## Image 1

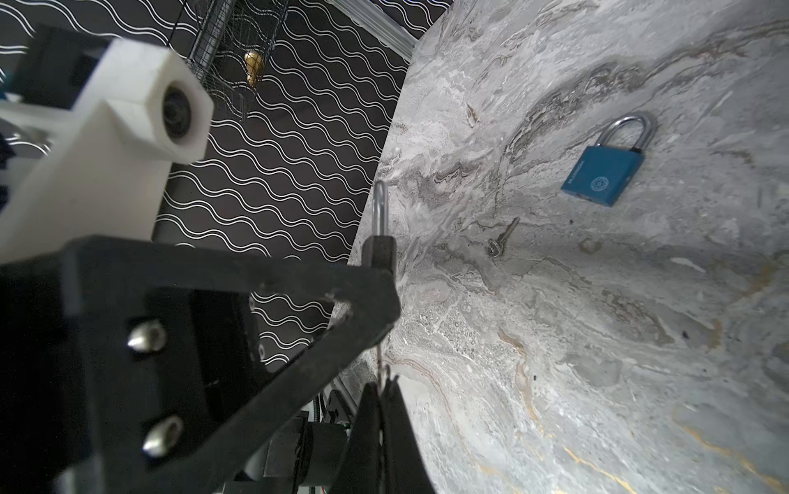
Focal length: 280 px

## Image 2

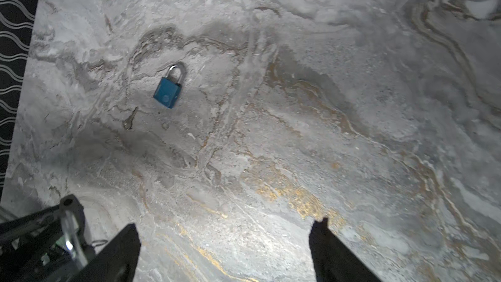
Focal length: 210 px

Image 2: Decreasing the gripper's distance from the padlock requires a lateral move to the left.
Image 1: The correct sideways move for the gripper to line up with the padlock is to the right.
